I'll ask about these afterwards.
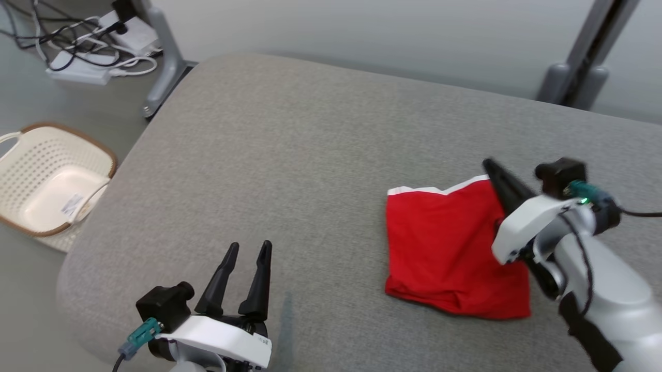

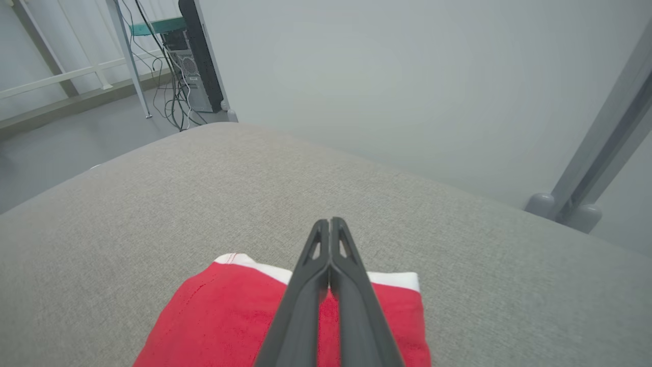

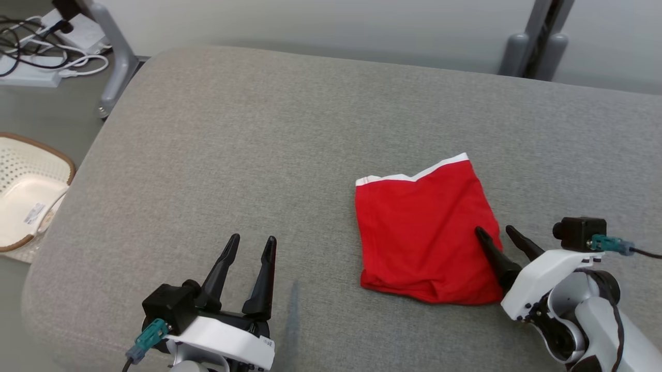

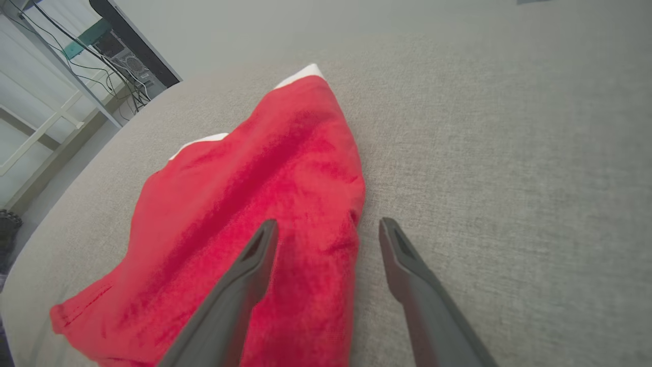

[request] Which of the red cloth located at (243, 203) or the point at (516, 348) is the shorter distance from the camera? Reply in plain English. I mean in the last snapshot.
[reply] In the comparison between the red cloth located at (243, 203) and the point at (516, 348), the closer to the camera is the point at (516, 348).
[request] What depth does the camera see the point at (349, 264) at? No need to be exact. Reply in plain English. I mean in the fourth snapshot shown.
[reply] From the look of it, the point at (349, 264) is 11 cm from the camera.
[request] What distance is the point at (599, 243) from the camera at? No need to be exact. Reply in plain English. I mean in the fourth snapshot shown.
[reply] The point at (599, 243) has a depth from the camera of 9 cm.
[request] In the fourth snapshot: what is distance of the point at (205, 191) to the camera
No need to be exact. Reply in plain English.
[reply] The point at (205, 191) lies at roughly 13 cm from the camera.
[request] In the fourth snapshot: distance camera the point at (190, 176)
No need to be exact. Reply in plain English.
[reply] The depth at the point at (190, 176) is 15 cm.
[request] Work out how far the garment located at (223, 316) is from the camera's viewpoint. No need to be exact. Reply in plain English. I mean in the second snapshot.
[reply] Looking through the camera, the garment located at (223, 316) is about 15 cm away.
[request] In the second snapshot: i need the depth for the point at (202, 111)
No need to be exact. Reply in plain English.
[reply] Seen from the camera, the point at (202, 111) lies at a depth of 128 cm.
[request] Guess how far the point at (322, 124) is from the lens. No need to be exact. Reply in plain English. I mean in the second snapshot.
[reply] The point at (322, 124) appears at a camera distance of 67 cm.
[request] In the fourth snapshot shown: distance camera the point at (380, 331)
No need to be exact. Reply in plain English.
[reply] The point at (380, 331) is at a depth of 10 cm.
